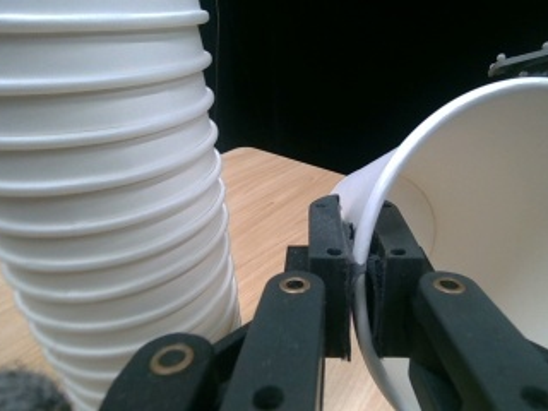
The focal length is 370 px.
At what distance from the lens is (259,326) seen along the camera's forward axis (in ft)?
0.202

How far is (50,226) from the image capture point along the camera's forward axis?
120mm

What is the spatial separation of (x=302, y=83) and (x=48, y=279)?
4.303ft

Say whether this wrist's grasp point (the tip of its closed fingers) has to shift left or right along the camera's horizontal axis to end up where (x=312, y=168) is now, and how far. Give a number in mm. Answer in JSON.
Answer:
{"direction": "right", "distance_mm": 43}

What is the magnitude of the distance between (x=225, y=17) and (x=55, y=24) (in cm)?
140.3

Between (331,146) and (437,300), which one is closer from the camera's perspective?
(437,300)

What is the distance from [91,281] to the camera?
133 mm

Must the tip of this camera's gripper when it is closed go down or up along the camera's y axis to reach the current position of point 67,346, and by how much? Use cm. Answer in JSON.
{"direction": "down", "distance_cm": 4.7}

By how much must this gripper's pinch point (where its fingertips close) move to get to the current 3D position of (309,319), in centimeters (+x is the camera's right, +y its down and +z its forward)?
(-1.5, 1.2, -5.0)

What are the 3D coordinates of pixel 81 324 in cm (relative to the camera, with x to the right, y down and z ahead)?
(-7.0, 4.3, 14.2)

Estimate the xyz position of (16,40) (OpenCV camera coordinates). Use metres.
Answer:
(-0.065, -0.042, 0.101)

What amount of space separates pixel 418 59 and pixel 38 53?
1.055 metres

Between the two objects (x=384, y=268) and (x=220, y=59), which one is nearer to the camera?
(x=384, y=268)

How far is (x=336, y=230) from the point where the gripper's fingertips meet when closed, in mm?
24

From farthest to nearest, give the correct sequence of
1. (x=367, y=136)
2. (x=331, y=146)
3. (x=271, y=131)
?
(x=271, y=131) → (x=331, y=146) → (x=367, y=136)

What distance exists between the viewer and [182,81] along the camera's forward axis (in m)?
0.128

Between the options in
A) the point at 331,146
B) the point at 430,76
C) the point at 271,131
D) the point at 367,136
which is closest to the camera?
the point at 430,76

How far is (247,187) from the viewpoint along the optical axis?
0.548m

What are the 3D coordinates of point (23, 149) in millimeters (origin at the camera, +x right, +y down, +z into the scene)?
(-69, -15, 110)

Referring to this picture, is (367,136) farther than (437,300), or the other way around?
(367,136)

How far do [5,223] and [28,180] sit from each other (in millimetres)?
19

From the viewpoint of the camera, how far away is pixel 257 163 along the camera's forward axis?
0.622 m

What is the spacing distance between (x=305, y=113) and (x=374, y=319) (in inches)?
53.62

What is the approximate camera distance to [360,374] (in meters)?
0.274

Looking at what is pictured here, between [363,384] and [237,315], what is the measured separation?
0.135 metres

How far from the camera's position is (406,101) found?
41.69 inches

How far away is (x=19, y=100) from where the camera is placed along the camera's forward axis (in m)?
0.106
